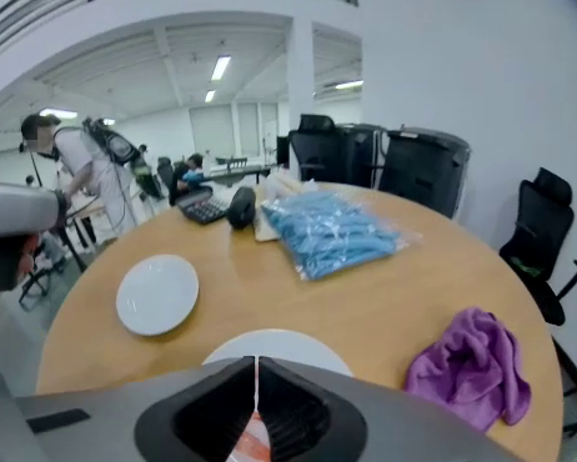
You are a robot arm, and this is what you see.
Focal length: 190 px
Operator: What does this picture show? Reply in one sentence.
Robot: A gripper reaches over a round wooden table holding white plates, a crumpled purple cloth and a plastic bag of blue items, with people and black office chairs in the background.
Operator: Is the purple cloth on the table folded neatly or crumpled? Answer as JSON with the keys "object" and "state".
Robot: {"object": "purple cloth", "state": "crumpled"}
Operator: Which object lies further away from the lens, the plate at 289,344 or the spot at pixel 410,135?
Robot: spot at pixel 410,135
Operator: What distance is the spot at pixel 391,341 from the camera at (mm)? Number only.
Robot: 181
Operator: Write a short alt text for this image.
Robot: A round wooden table with white plates, a purple cloth and a clear bag of blue items in an office-like room.
